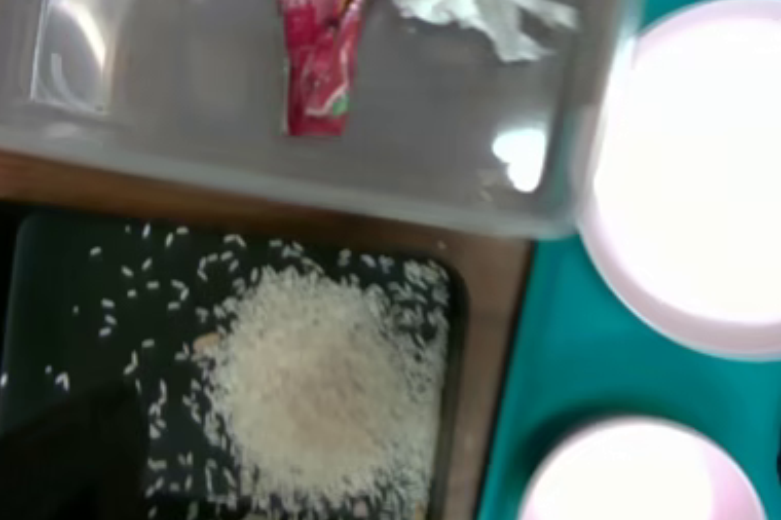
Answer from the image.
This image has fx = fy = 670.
the white bowl at x=759, y=220 from gripper fingertips (inches) ... 12.2
